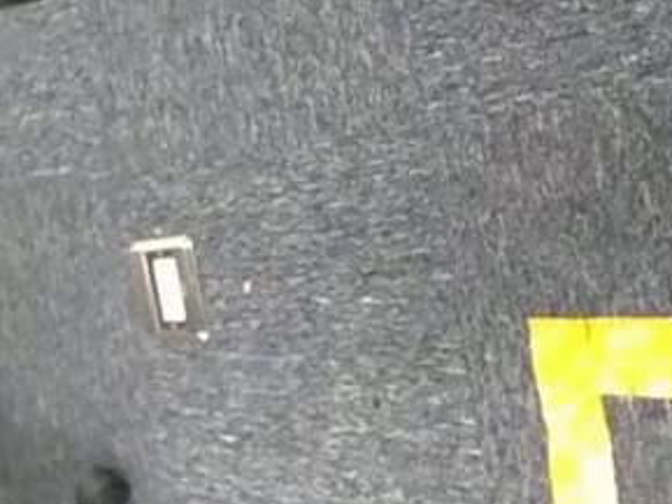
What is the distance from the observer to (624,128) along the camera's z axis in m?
0.547

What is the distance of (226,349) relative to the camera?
821mm

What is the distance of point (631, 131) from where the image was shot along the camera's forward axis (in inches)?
21.41

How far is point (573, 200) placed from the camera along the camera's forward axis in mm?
578

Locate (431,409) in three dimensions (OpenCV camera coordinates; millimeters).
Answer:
(66, 106, 685)

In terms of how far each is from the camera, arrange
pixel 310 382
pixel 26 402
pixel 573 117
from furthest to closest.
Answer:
1. pixel 26 402
2. pixel 310 382
3. pixel 573 117

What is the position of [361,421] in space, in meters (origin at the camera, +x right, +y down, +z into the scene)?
(0.020, 0.121, 0.734)

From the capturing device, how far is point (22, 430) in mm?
1070

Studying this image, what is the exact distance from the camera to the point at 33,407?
41.09 inches

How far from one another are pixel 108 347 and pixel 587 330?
0.499 meters

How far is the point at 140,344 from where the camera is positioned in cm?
90.4

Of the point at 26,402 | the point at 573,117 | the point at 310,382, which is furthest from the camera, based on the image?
the point at 26,402

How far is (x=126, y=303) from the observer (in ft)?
2.981

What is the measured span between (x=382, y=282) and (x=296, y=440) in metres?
0.163

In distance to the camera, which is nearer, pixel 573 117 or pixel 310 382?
pixel 573 117

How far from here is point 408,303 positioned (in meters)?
0.682

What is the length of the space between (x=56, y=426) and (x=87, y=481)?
0.070m

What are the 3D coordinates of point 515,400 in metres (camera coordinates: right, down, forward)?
(0.114, 0.093, 0.634)

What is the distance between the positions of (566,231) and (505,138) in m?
0.068

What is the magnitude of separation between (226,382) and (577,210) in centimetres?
36.4

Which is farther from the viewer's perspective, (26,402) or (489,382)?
(26,402)

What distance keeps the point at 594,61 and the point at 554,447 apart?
237mm
